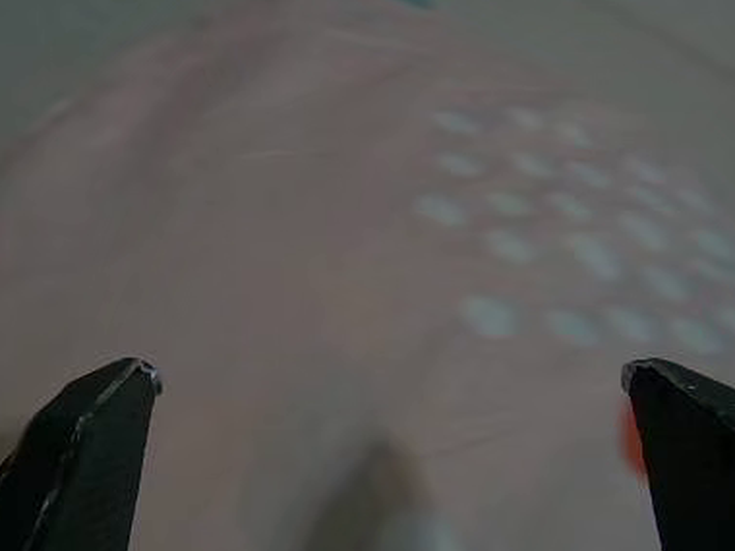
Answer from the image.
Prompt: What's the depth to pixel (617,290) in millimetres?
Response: 204

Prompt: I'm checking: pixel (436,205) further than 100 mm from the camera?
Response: Yes

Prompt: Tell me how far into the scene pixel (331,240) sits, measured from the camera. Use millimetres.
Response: 185

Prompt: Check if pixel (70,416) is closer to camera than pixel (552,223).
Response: Yes

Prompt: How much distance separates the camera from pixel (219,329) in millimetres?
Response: 161

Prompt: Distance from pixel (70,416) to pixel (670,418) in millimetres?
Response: 75

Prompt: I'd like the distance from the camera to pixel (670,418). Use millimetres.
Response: 104

